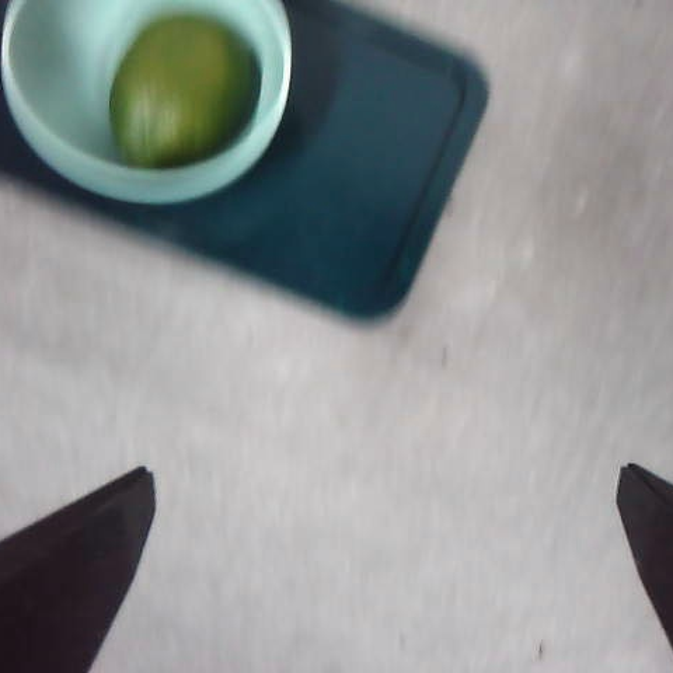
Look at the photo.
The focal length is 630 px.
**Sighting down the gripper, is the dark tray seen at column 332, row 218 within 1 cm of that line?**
no

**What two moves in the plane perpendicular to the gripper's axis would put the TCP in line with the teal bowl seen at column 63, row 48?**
left: 14.8 cm and up: 8.9 cm

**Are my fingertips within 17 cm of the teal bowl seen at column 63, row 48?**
no

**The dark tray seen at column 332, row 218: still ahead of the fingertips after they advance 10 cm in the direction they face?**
yes

